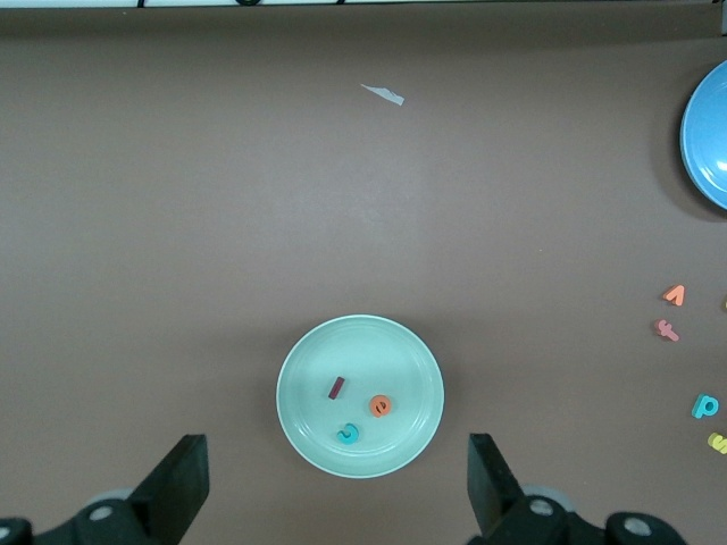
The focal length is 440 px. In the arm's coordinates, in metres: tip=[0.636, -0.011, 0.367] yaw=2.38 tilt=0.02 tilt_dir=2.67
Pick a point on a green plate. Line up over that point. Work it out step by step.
Green plate: pixel (397, 353)
Where the gripper would land: (351, 303)
Offset right in the picture ≈ 0.054 m
Offset up in the picture ≈ -0.061 m
Picture right, in the arm's axes = (cos(yaw), sin(yaw)) = (cos(2.38), sin(2.38)) = (-0.724, 0.690)
Picture up, in the arm's axes = (-sin(yaw), cos(yaw)) = (-0.690, -0.724)
Move = offset right × picture right + offset up × picture up = 0.054 × (-0.724, 0.690) + (-0.061) × (-0.690, -0.724) = (0.003, 0.081) m
Target = tip + move = (0.636, -0.011) + (0.003, 0.081) = (0.639, 0.070) m
Distance to move = √(0.003² + 0.081²) = 0.081 m
Already lined up (within 0.02 m)? 0.081 ≥ 0.02, so no
